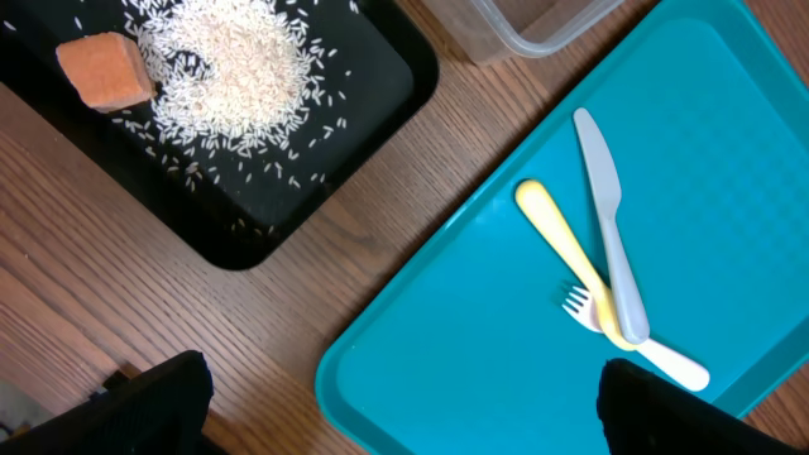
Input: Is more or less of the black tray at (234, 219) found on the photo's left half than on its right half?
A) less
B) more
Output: B
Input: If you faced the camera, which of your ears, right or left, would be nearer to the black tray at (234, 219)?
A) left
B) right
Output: B
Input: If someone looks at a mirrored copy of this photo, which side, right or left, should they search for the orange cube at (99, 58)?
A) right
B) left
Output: A
